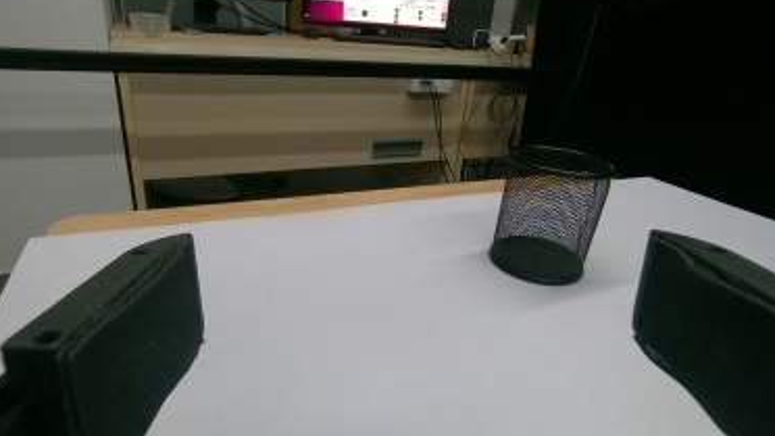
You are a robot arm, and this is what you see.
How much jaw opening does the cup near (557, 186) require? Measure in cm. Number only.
7.7
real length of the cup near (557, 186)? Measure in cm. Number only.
12.2
